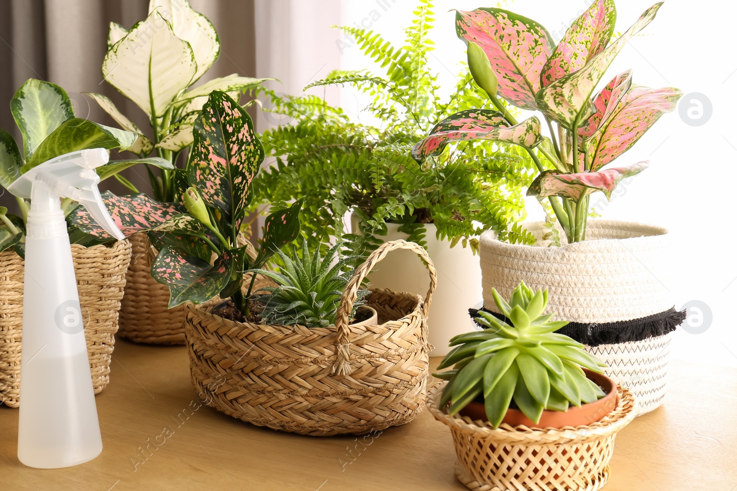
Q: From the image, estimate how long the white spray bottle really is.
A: about 26.5 centimeters
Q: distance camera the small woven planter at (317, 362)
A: about 80.1 centimeters
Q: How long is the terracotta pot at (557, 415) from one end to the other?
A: about 12.0 centimeters
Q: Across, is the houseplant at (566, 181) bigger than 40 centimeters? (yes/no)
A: no
